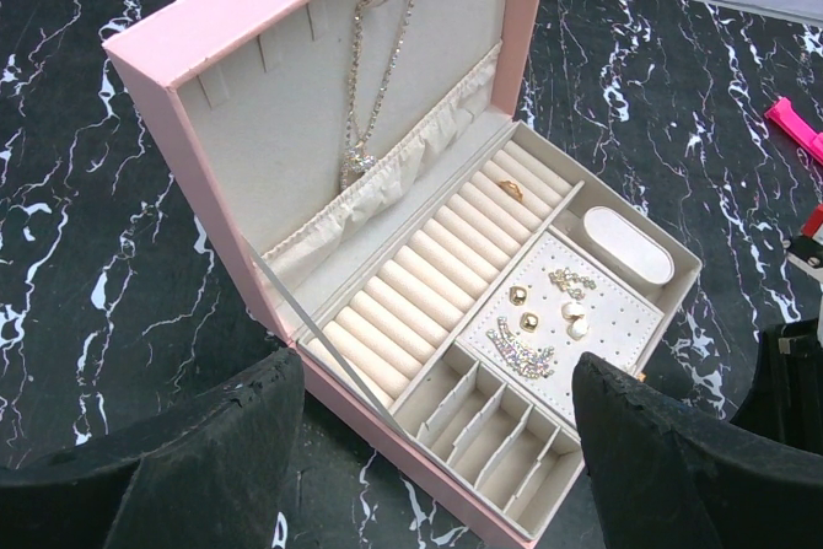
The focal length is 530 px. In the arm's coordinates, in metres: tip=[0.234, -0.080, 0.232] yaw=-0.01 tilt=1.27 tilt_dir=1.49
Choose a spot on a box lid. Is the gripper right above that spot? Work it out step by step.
Box lid: pixel (268, 48)
Where the gripper would land: (379, 436)
Gap right in the image: about -0.060 m
Gap up in the image: about 0.111 m
Image right, in the arm's axes = (cos(yaw), sin(yaw)) = (cos(-0.01), sin(-0.01)) = (1.000, -0.010)
Image up, in the arm's axes = (-sin(yaw), cos(yaw)) = (0.010, 1.000)
Move = gap right * image right + gap up * image up = -0.060 * (1.000, -0.010) + 0.111 * (0.010, 1.000) = (-0.059, 0.112) m
Target = tip + move = (0.234, -0.080) + (-0.059, 0.112) = (0.175, 0.032) m
Distance to move = sqrt((-0.059)^2 + 0.112^2) = 0.127 m
Lined up (within 0.02 m)? 0.127 >= 0.02, so no
